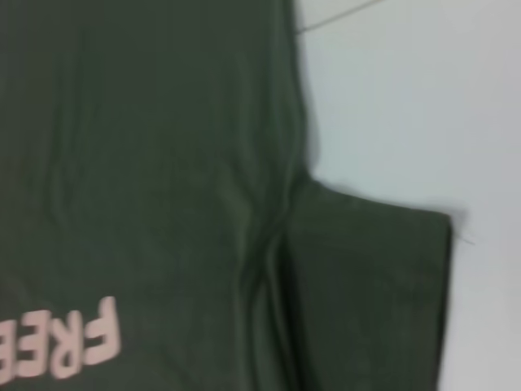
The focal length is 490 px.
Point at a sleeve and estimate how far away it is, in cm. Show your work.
Pixel: (366, 273)
Edges: (284, 284), (445, 295)
Size in pixels = √((445 − 284)² + (295 − 284)²) = 161 px
True size ≈ 9.4 cm
Distance from the camera = focal length × true size ÷ size in pixels = 490 × 9.4 ÷ 161 = 28.6 cm
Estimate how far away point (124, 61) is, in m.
0.463
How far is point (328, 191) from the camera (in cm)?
31.5
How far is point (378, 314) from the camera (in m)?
0.279
